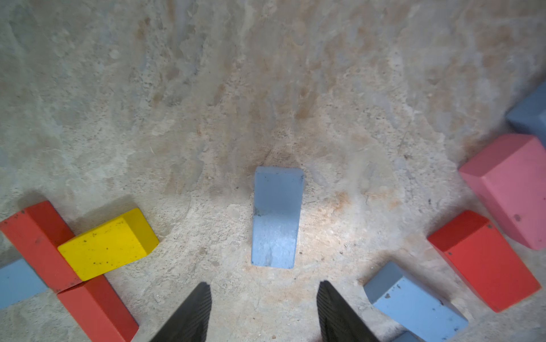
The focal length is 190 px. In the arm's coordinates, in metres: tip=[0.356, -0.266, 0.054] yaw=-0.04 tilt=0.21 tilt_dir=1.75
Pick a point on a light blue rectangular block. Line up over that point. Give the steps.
Light blue rectangular block: at (276, 218)
Going straight down, the gripper lands at: (267, 254)
Offset right in the picture ≈ 0.005 m
Offset up in the picture ≈ 0.023 m
Picture right, in the arm's axes = (cos(yaw), sin(yaw)) = (cos(-0.04), sin(-0.04)) = (0.999, -0.040)
Picture up, in the arm's axes = (-sin(yaw), cos(yaw)) = (0.040, 0.999)
Move = offset right * picture right + offset up * picture up = 0.005 * (0.999, -0.040) + 0.023 * (0.040, 0.999) = (0.006, 0.023) m
Target = tip + move = (0.356, -0.266) + (0.006, 0.023) = (0.362, -0.243) m
Distance to move = sqrt(0.006^2 + 0.023^2) = 0.024 m
Lined up already (within 0.02 m)? 0.024 >= 0.02, so no
